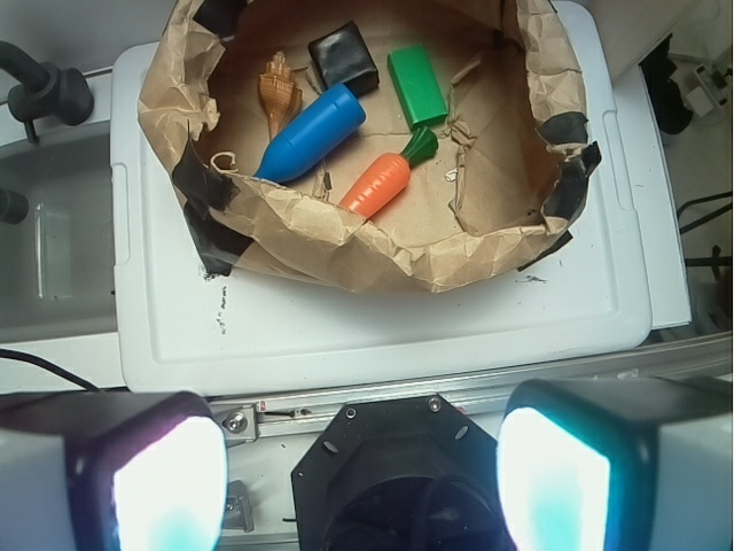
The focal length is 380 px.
[request] Could you work out the distance between the spot at pixel (458, 222) and the spot at pixel (241, 354)? (Unit: mm)
[reply] 189 millimetres
[request] What's the distance from my viewpoint to the spot at pixel (228, 181)? (Unit: mm)
[reply] 180 millimetres
[request] I want the depth gap: how far behind the spot at pixel (224, 203) is the spot at pixel (151, 280)? (Unit: mm)
[reply] 100 millimetres
[request] So how far away from us is the spot at pixel (374, 240) in this picture? (Unit: mm)
[reply] 176 millimetres
